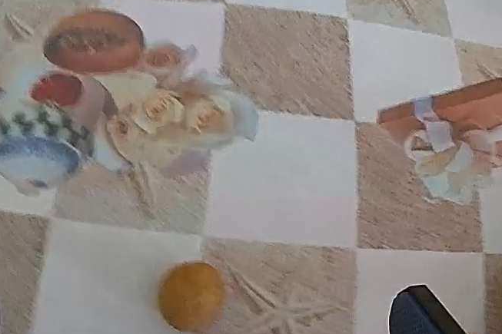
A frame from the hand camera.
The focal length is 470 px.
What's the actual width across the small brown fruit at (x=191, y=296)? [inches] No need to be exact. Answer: ~1 inch
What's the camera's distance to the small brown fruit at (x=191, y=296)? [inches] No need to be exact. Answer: ~6 inches
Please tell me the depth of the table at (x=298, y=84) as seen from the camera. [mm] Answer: ~220 millimeters
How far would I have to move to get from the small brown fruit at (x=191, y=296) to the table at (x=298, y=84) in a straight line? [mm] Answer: ~114 millimeters
